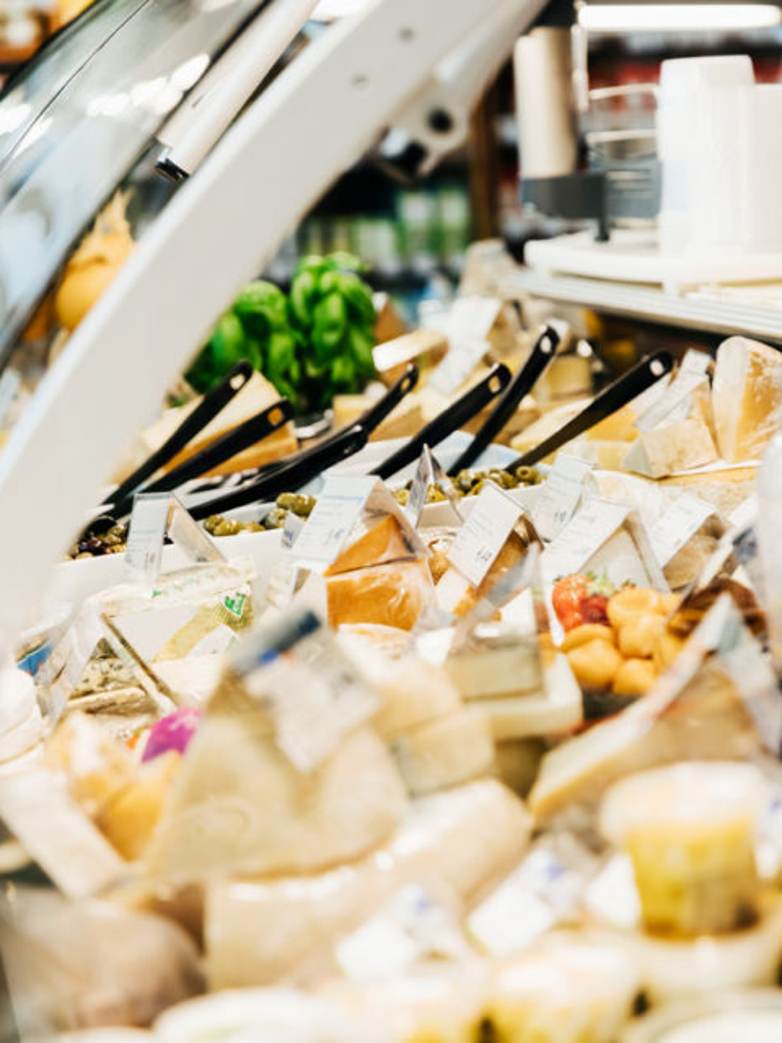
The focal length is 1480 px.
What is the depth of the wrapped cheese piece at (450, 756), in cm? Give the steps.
Edges: (398, 768), (492, 736)
True size ≈ 6.5 cm
Apparent size = √((492 - 398)² + (768 - 736)²) = 99 px
Distance from the camera = focal length · true size / apparent size = 1480 · 6.5 / 99 = 97.2 cm
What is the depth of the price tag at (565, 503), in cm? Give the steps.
Edges: (587, 460), (539, 538)
True size ≈ 10.8 cm
Apparent size = √((587 - 539)² + (538 - 460)²) = 92 px
Distance from the camera = focal length · true size / apparent size = 1480 · 10.8 / 92 = 173.7 cm
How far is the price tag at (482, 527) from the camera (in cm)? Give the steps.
Edges: (507, 493), (457, 572)
True size ≈ 9.9 cm
Apparent size = √((507 - 457)² + (572 - 493)²) = 93 px
Distance from the camera = focal length · true size / apparent size = 1480 · 9.9 / 93 = 157.5 cm
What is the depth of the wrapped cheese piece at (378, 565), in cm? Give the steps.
Edges: (388, 514), (388, 626)
True size ≈ 11.8 cm
Apparent size = 626 - 514 = 112 px
Distance from the camera = focal length · true size / apparent size = 1480 · 11.8 / 112 = 155.9 cm
